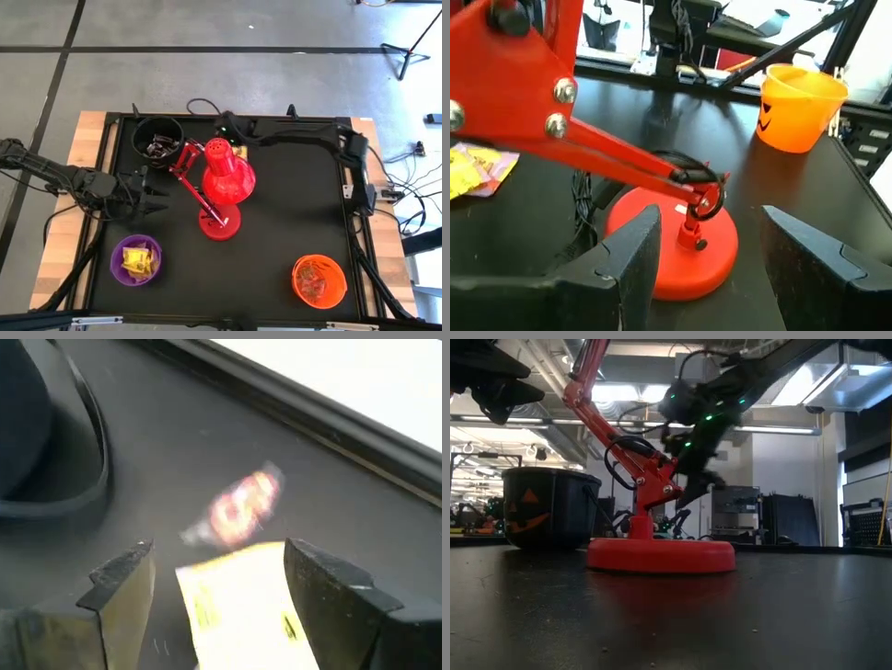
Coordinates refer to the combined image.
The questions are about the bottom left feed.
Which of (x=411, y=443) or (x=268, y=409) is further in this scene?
(x=268, y=409)

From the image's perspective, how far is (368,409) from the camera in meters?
0.216

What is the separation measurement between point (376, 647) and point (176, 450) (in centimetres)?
18.4

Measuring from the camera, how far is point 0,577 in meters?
0.191

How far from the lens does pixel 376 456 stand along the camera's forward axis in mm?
212

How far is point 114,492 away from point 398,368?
0.229 meters

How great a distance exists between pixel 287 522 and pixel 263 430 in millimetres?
72

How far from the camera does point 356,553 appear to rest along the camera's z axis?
195 millimetres

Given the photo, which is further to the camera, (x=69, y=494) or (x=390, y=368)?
(x=390, y=368)

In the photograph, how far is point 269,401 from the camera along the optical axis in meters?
0.230

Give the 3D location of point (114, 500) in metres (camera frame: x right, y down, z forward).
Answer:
(-0.077, -0.003, 0.208)

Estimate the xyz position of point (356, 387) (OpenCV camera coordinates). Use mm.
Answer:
(97, -85, 225)

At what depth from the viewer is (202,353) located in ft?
0.777

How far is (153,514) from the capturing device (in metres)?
0.205

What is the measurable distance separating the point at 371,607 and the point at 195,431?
186 mm

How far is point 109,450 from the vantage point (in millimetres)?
222

